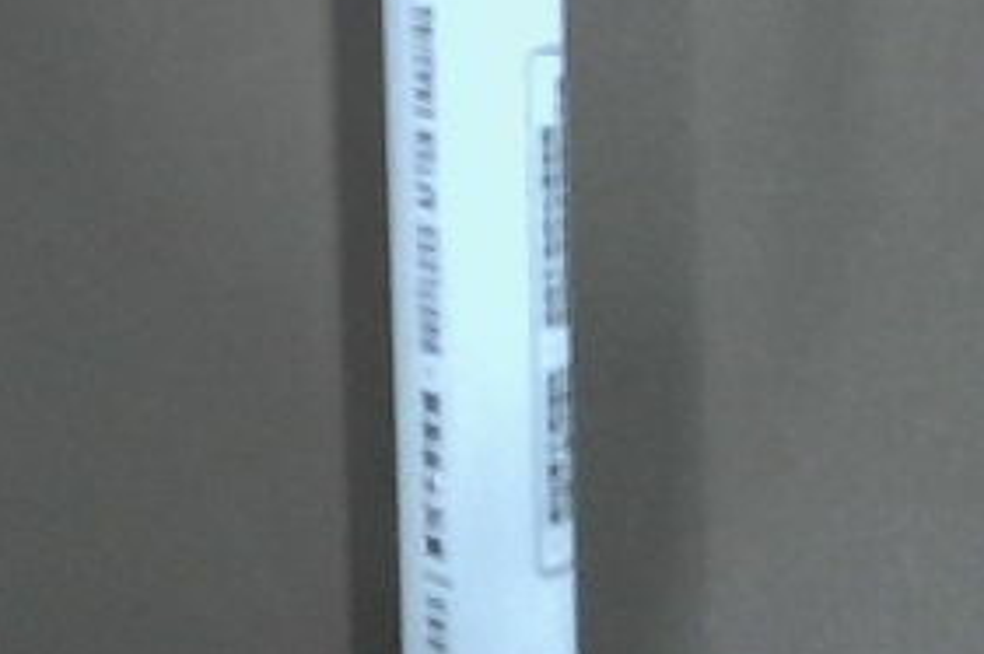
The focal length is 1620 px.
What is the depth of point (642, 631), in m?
0.155
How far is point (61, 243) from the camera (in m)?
0.153
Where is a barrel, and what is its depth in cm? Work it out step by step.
Location: (477, 299)
Edge pixels: (392, 315), (570, 311)
Apparent size = √((570 - 392)² + (315 - 311)²) = 178 px
Actual size ≈ 1.5 cm
Distance from the camera = focal length × actual size / apparent size = 1620 × 1.5 / 178 = 13.7 cm
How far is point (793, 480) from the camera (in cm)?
15.5
